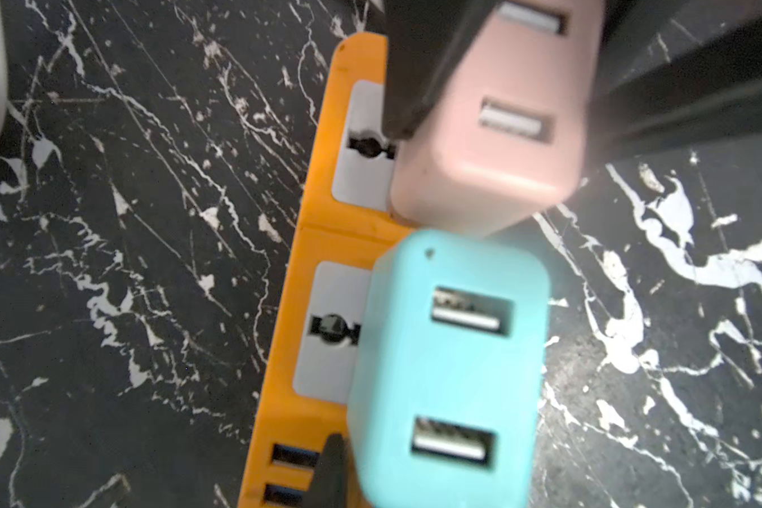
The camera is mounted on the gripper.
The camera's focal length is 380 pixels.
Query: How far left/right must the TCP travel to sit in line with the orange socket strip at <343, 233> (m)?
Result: left: 0.005
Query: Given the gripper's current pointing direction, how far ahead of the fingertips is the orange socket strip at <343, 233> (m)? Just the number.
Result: 0.022
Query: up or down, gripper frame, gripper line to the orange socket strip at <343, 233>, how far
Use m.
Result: up: 0.049
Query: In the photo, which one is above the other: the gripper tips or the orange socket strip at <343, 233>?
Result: the orange socket strip at <343, 233>
